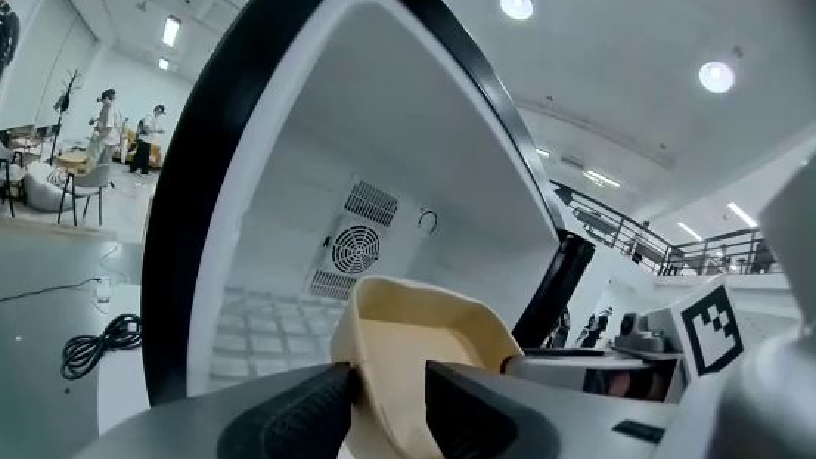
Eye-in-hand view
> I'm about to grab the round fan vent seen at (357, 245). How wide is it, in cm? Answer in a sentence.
The round fan vent seen at (357, 245) is approximately 7.4 centimetres in width.
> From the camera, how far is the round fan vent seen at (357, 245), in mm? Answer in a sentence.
The round fan vent seen at (357, 245) has a depth from the camera of 335 millimetres.
